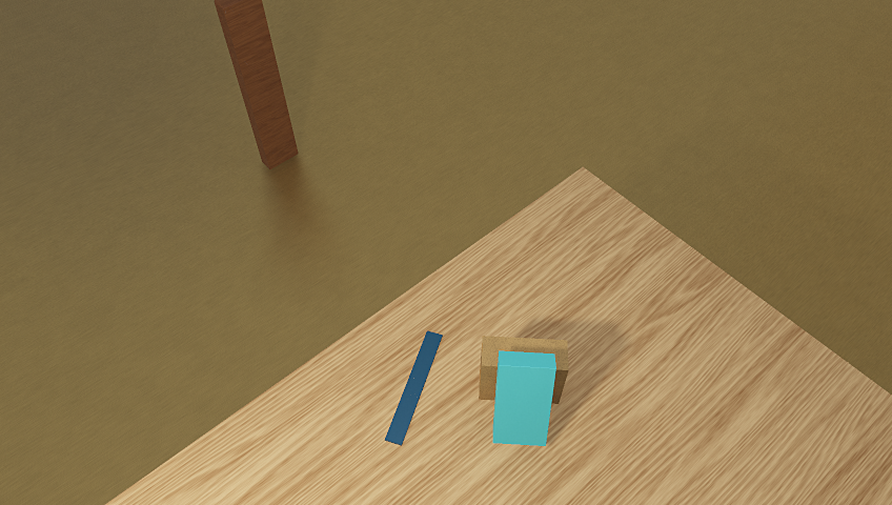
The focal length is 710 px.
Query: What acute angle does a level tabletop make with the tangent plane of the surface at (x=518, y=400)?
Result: 68 deg
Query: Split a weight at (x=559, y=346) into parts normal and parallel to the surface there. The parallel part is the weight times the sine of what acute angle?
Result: 0 deg
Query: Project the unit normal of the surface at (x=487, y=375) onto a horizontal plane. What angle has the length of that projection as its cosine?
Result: 0 deg
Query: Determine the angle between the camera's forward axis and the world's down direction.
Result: 37 deg
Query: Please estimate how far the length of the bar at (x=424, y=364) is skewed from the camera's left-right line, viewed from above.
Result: 72 deg
